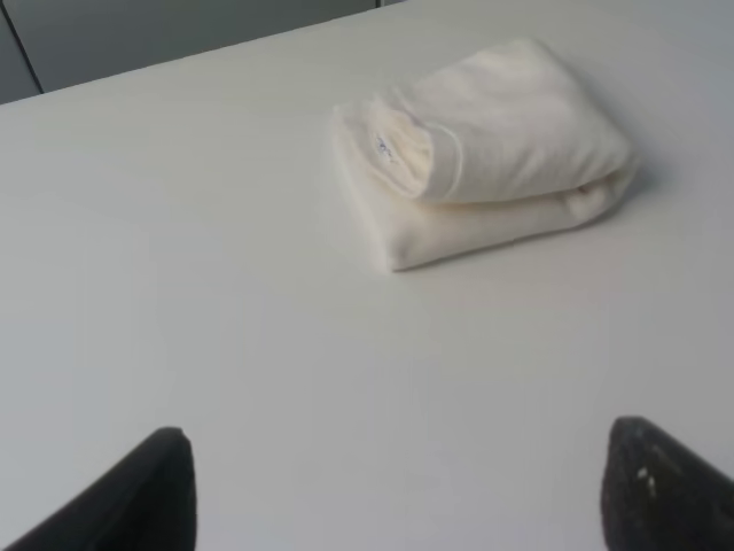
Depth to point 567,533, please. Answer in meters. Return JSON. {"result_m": 0.366}
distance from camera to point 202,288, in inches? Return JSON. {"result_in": 18.7}
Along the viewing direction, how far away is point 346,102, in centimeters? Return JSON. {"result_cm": 60.1}
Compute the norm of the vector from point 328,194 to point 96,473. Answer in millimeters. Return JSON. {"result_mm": 253}
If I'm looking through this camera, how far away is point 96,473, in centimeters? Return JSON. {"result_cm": 39.3}
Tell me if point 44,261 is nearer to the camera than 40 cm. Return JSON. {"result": false}
